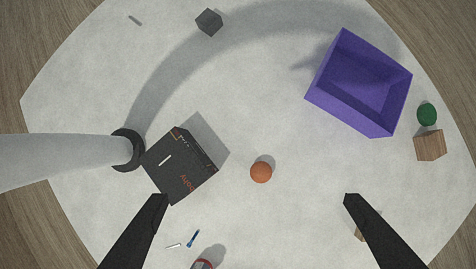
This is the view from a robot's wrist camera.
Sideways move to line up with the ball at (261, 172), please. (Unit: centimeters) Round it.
Should be 3 centimeters right.
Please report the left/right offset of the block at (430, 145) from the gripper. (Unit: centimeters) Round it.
Best guess: 37 centimeters right.
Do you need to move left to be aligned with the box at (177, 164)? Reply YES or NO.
YES
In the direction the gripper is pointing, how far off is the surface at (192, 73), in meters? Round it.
Approx. 0.37 meters.
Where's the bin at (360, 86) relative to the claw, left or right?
That's right.
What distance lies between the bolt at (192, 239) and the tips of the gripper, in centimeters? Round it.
37 centimeters in a straight line.
